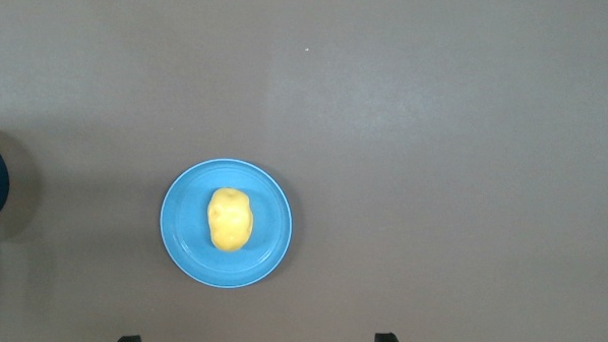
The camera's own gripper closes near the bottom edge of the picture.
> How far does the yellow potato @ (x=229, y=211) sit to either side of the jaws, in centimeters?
6.4 to the left
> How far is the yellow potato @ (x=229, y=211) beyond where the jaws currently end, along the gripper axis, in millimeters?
392
